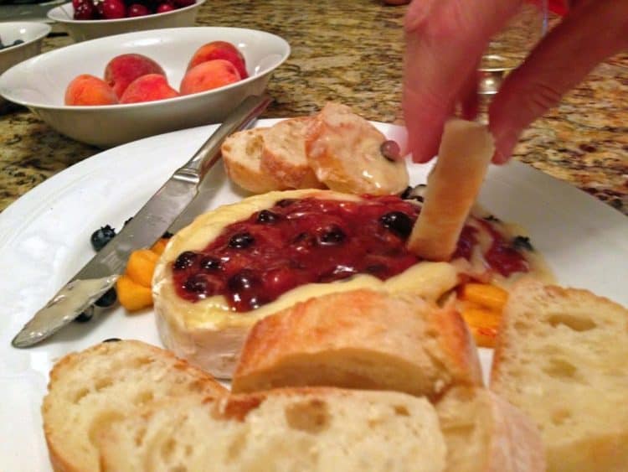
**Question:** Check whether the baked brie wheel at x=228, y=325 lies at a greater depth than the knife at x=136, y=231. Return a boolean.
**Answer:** False

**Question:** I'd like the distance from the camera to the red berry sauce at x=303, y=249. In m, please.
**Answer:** About 0.411 m.

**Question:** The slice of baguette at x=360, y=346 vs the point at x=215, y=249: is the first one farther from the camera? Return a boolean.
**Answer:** False

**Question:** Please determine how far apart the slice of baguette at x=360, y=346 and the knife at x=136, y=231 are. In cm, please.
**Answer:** 16.2 cm or so.

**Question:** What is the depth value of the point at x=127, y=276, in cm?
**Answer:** Maybe 42.5 cm.

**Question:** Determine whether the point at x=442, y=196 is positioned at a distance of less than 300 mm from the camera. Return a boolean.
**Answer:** False

